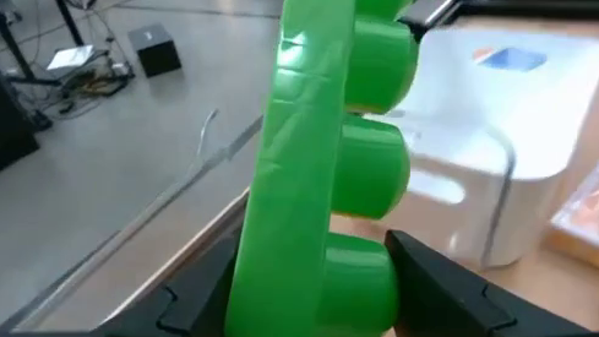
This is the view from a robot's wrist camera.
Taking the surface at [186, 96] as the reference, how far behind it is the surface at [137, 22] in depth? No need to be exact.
Estimated 1.3 metres.
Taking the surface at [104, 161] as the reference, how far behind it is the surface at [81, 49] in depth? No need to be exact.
Estimated 1.0 metres.
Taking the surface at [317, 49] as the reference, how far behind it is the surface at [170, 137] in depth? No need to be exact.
Estimated 2.0 metres.
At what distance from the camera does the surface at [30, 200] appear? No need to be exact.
1.8 metres.
